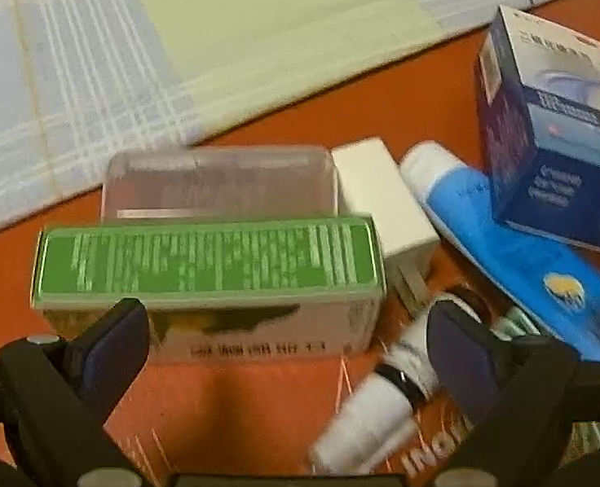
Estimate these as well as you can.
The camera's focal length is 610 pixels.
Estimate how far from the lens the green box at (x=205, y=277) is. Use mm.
About 194mm
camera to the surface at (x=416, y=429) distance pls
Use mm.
About 221mm
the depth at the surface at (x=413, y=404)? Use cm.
About 21.2cm
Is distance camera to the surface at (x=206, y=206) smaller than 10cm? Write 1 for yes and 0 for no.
0
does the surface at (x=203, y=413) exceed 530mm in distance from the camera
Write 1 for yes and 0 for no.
0
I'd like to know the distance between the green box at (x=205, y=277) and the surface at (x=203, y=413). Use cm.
About 6.4cm
